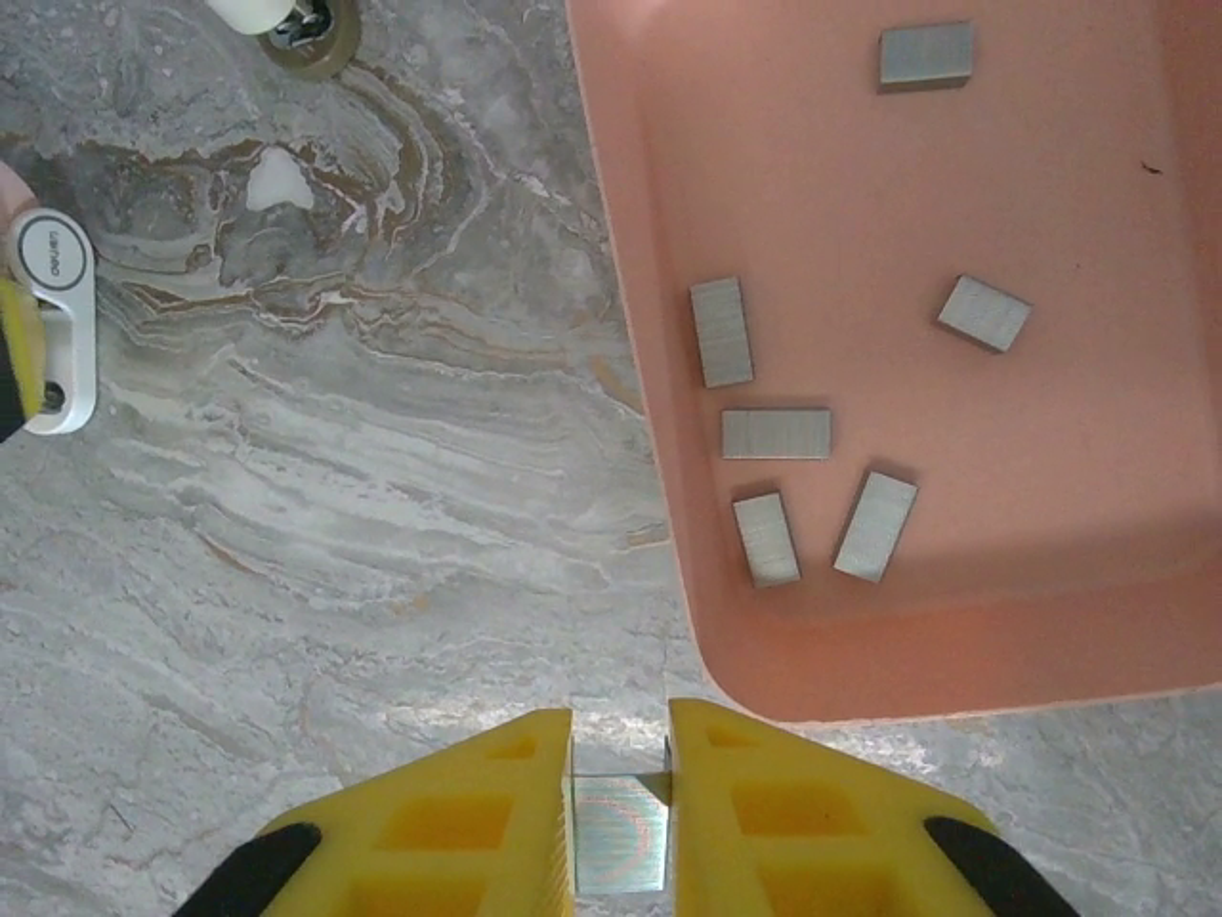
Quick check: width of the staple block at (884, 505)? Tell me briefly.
To grasp the staple block at (884, 505), the gripper must open about 1.2 cm.

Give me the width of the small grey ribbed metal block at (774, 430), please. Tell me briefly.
The breadth of the small grey ribbed metal block at (774, 430) is about 1.2 cm.

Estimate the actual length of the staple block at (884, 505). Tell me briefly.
The actual length of the staple block at (884, 505) is close to 2.6 cm.

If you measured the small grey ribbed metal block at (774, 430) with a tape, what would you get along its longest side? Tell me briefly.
The maximum extent of the small grey ribbed metal block at (774, 430) is roughly 2.7 cm.

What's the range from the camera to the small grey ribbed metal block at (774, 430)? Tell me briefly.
The small grey ribbed metal block at (774, 430) appears at a camera distance of 18.9 cm.

